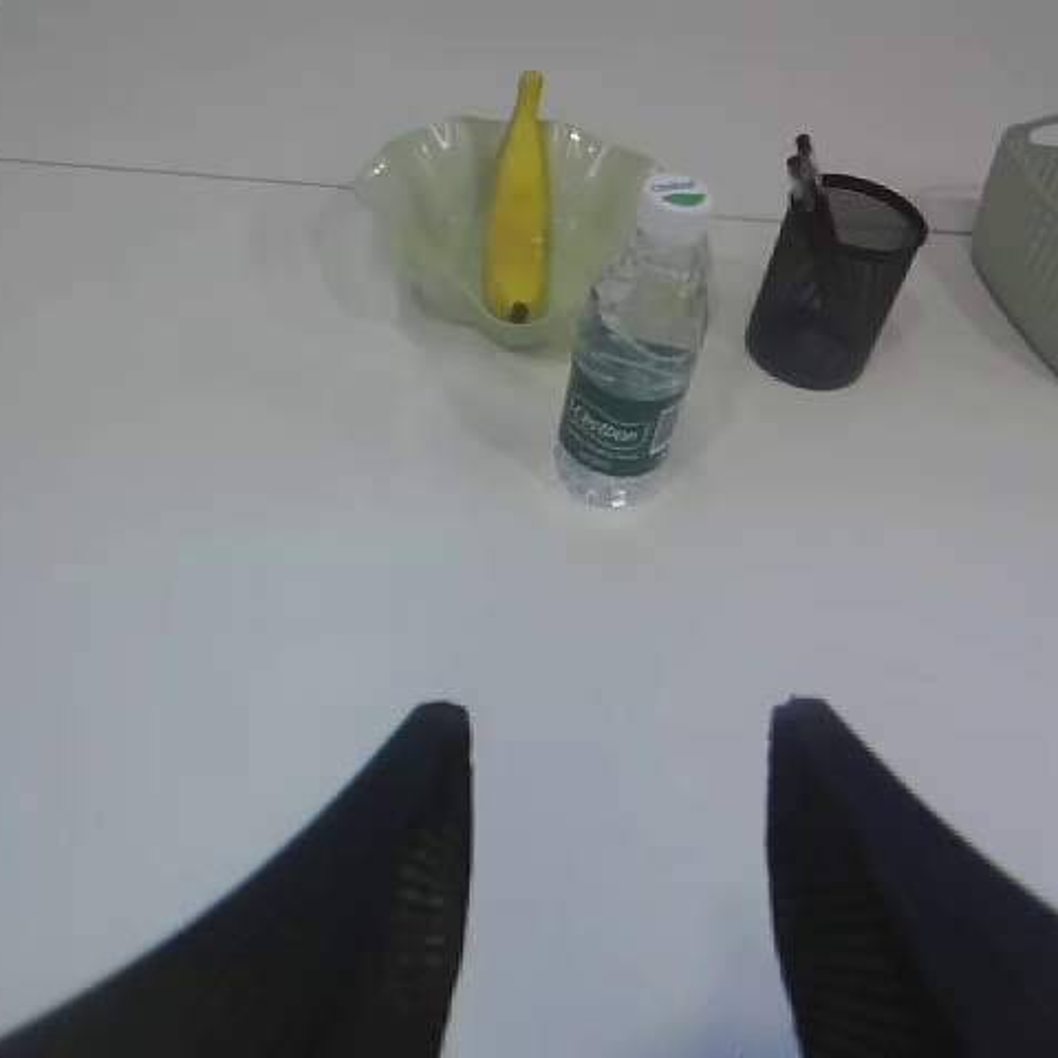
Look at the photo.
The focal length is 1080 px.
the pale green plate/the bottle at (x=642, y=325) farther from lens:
pale green plate
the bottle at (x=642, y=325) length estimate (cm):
17.1
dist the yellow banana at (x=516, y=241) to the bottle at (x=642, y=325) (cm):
17.2
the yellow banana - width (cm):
3.1
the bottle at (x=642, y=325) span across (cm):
5.6
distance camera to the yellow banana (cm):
63.6
